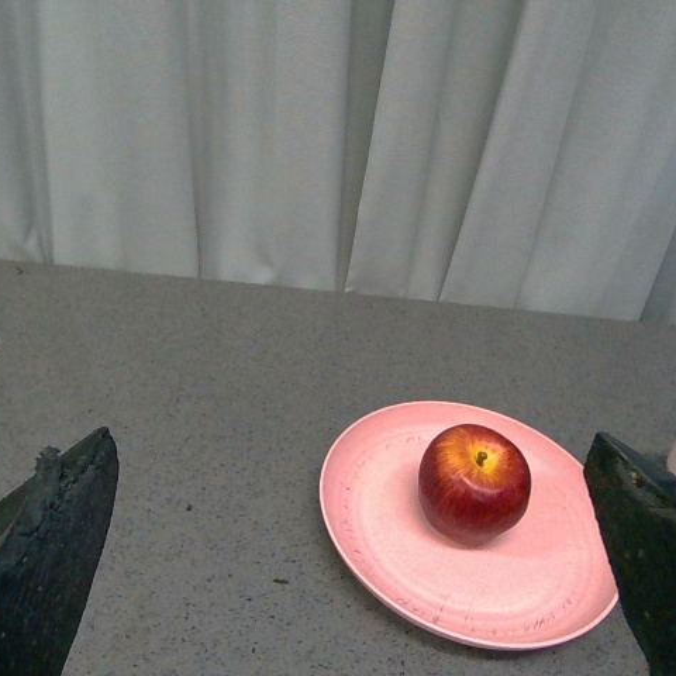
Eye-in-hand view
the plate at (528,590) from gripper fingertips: 14.1 inches
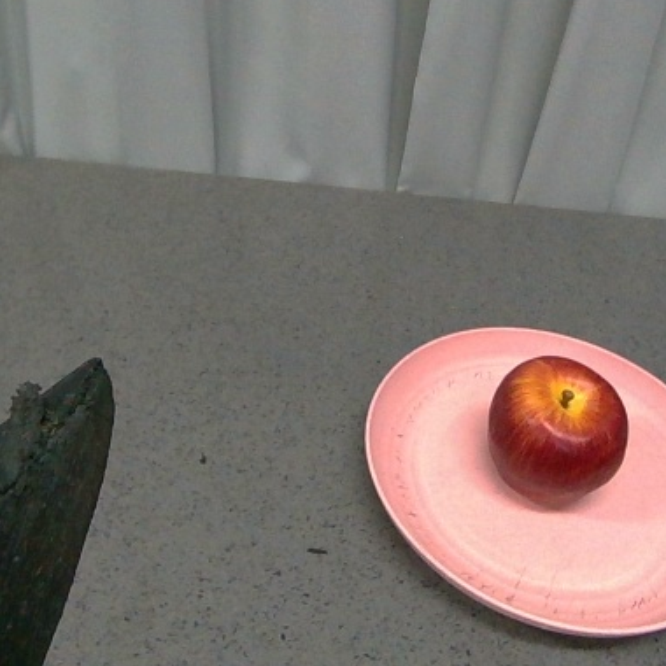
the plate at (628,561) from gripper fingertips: 14.3 inches
